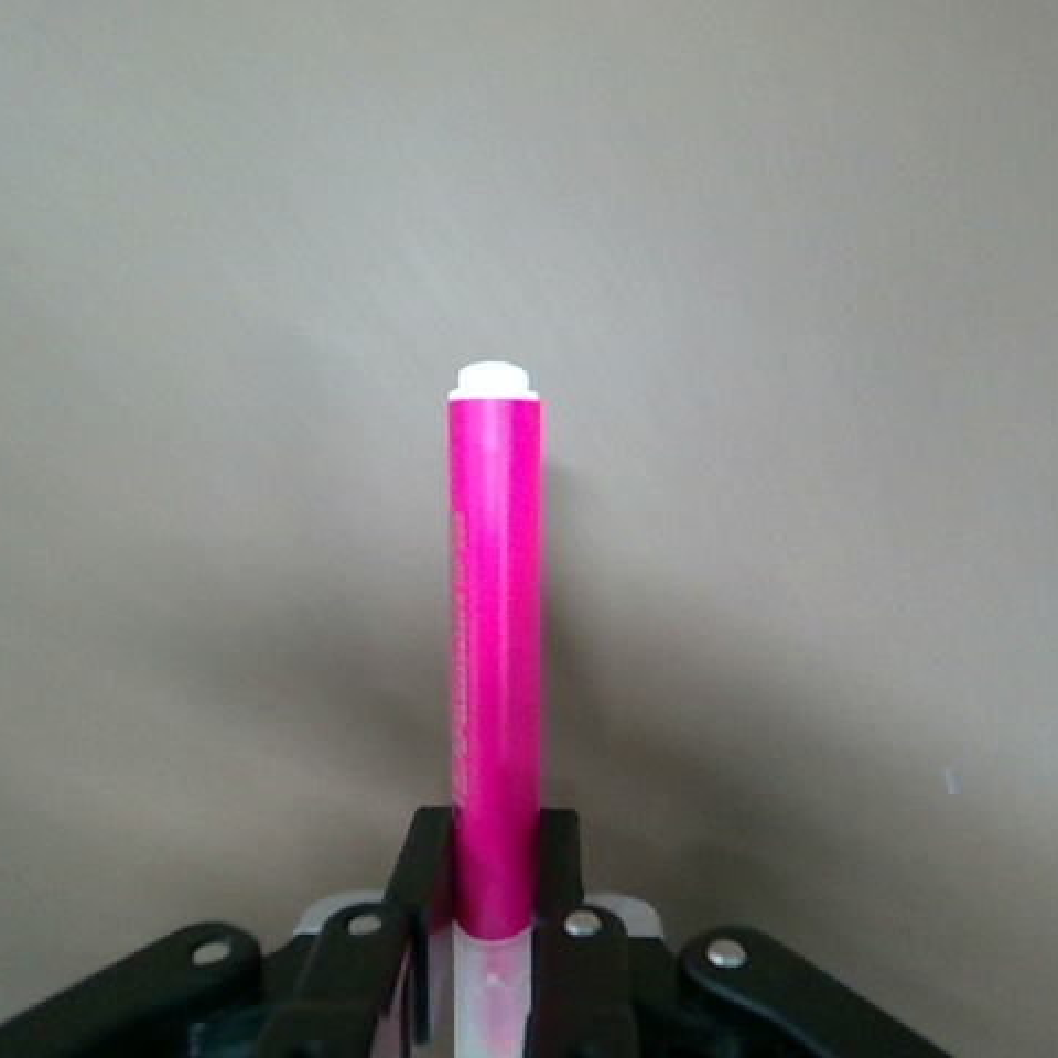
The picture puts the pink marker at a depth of 13 centimeters.
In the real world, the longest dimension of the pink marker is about 9 centimeters.
